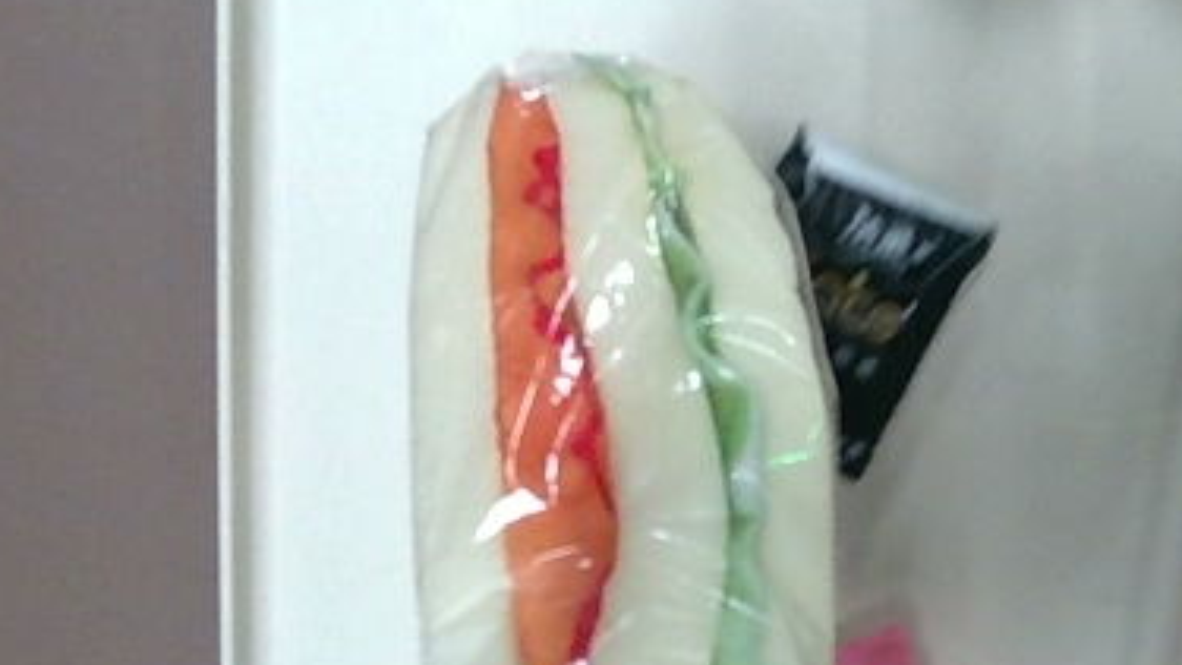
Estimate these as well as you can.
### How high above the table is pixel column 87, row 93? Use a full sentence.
Relative to the table, the height of pixel column 87, row 93 is 0.0 inches.

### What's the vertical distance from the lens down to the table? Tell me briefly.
The camera is 12.2 inches above the table.

